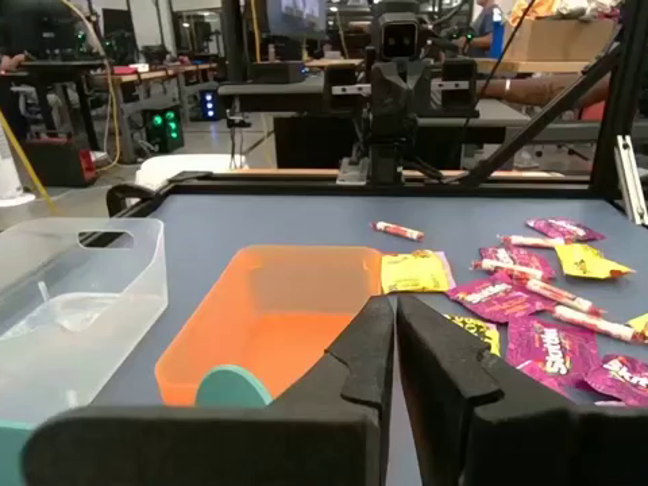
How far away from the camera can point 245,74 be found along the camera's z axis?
1.190 meters

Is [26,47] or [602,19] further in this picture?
[26,47]

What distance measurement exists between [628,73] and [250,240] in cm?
60.5

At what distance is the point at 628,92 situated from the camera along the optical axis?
63.0cm

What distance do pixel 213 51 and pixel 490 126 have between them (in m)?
4.536

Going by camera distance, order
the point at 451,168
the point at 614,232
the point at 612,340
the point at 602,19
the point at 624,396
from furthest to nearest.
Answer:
the point at 602,19, the point at 451,168, the point at 614,232, the point at 612,340, the point at 624,396

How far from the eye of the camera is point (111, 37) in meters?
4.245

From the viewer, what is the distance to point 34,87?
3.902 m

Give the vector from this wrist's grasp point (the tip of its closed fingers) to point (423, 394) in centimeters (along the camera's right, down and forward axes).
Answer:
(0.2, 0.9, -2.6)

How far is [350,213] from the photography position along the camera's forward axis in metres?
0.665

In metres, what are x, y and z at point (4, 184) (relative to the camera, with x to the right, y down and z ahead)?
(-2.580, -0.475, 3.691)

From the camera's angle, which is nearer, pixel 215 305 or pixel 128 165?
pixel 215 305

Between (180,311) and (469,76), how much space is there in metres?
0.437

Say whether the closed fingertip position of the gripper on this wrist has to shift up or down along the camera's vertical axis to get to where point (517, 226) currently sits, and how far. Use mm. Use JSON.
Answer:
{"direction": "up", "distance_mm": 44}

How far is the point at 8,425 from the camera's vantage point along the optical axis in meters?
0.206

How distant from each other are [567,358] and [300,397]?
13.51 inches

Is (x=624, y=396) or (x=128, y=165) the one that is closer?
(x=624, y=396)

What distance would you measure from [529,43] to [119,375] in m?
2.119

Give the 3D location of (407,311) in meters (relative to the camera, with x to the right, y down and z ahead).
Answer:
(0.018, 0.015, 0.095)

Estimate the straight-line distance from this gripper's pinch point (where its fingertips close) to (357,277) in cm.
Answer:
28.5

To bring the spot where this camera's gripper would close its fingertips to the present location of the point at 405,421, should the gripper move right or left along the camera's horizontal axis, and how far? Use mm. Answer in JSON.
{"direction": "right", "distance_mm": 38}

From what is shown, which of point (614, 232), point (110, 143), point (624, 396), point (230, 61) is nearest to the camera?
point (624, 396)

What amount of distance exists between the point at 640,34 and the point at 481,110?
0.553 meters

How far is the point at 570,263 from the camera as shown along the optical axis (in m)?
0.457

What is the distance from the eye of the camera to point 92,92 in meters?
4.113

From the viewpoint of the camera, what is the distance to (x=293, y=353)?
36.2 centimetres

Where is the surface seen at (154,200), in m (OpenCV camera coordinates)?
(-0.268, -0.067, 0.713)
